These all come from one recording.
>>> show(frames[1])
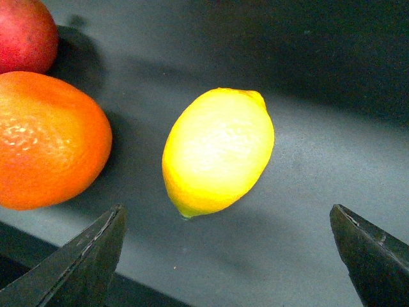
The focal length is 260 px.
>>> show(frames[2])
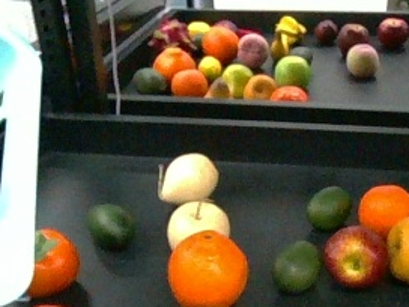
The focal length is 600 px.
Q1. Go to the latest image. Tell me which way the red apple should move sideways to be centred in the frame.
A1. left

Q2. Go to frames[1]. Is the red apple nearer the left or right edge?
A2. left

